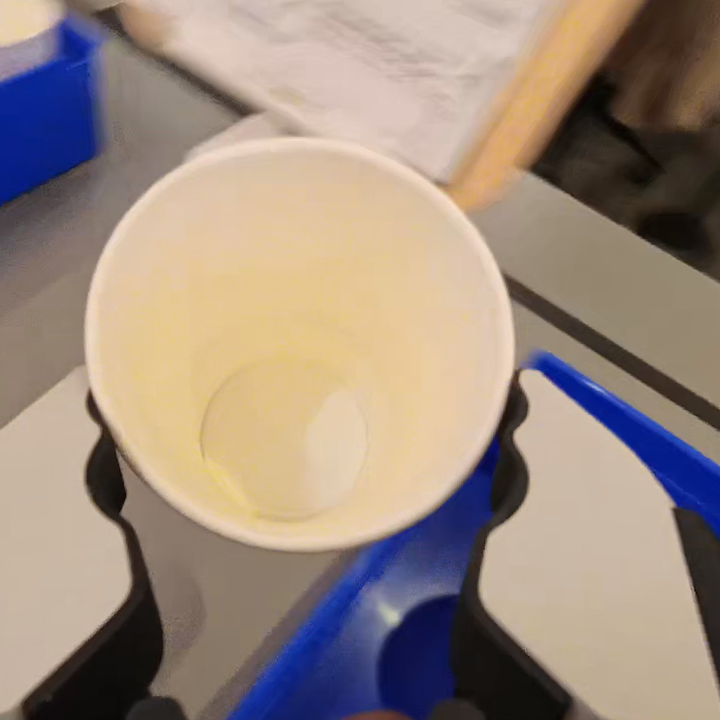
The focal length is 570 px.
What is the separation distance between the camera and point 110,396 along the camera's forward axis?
0.342ft

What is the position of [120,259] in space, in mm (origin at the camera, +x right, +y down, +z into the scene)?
(-49, -20, 114)

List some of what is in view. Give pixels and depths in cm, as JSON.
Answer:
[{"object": "paper cup", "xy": [297, 338], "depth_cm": 17.0}]

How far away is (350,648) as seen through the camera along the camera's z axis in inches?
13.03

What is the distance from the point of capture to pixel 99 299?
0.108m

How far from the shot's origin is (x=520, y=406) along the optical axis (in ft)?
0.375

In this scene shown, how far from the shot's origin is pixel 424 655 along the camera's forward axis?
338mm

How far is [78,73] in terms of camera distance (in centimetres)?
45.7

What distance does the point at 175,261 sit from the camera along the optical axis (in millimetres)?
130

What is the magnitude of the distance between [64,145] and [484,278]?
1.616 ft

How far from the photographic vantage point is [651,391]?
50.7 cm

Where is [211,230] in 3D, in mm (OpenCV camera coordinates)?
(-35, -29, 133)
